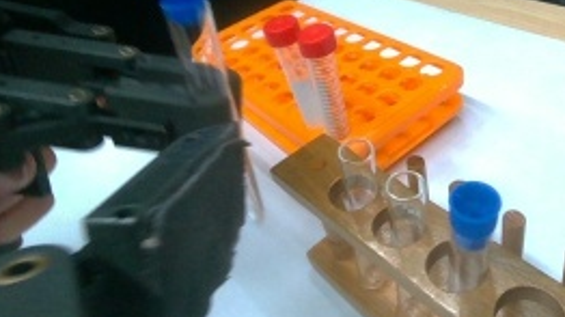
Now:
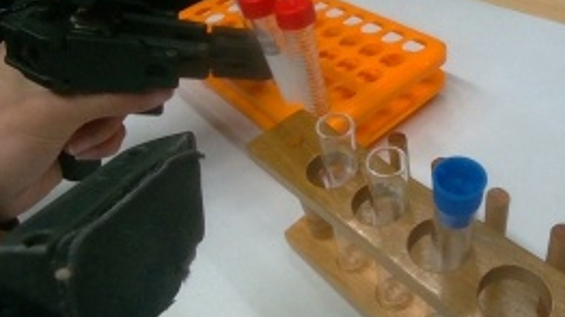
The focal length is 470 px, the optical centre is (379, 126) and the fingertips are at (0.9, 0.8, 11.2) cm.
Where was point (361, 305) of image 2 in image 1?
out of view
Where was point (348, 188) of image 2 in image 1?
[368, 211]
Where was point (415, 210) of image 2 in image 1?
[432, 232]
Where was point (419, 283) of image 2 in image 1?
[437, 303]
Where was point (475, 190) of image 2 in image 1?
[490, 213]
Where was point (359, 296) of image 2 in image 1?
[379, 316]
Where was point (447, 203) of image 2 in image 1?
[463, 226]
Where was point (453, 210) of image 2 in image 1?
[469, 232]
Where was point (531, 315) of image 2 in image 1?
out of view
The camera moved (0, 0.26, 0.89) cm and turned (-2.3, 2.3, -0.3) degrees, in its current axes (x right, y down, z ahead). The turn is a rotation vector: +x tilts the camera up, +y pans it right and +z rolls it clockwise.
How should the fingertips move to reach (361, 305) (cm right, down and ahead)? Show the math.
In image 1: out of view, so can't triangulate
Estimated depth: about 23.0 cm
Right of the camera = (x - centre x) * depth / focal length = (361 - 379) * 23.0 / 470 = -0.9 cm
Down from the camera = (y - centre y) * depth / focal length = (305 - 126) * 23.0 / 470 = 8.8 cm
Offset = (right, down, depth) - fingertips = (-0.9, 8.8, 23.0) - (0.9, 0.8, 11.2) = (-1.8, 8.0, 11.8) cm
Between the fingers? no
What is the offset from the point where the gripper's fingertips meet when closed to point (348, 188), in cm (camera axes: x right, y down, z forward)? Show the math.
In image 1: (368, 211)
Lens distortion: small
Without the rotation = (368, 211) rotated by (2.3, -2.3, 0.3) degrees = (349, 192)
Disparity in y = 192 - 188 = 4 px, too small to triangulate
Estimated depth: about 19.1 cm
Right of the camera = (x - centre x) * depth / focal length = (348 - 379) * 19.1 / 470 = -1.3 cm
Down from the camera = (y - centre y) * depth / focal length = (188 - 126) * 19.1 / 470 = 2.5 cm
Offset = (right, down, depth) - fingertips = (-1.3, 2.5, 19.1) - (0.9, 0.8, 11.2) = (-2.2, 1.7, 7.9) cm
Between the fingers? no
